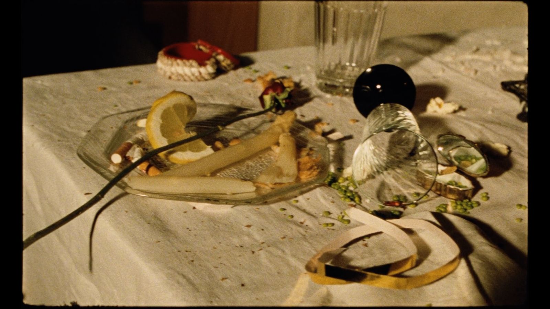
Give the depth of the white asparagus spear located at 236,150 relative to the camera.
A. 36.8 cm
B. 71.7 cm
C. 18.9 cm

B

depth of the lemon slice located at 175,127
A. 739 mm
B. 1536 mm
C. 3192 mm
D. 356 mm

A

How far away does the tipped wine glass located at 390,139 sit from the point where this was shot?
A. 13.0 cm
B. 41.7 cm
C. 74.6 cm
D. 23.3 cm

C

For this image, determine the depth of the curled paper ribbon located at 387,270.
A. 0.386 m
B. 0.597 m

B

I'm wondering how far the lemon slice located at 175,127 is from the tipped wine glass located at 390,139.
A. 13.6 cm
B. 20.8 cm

B

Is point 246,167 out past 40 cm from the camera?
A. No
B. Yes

B

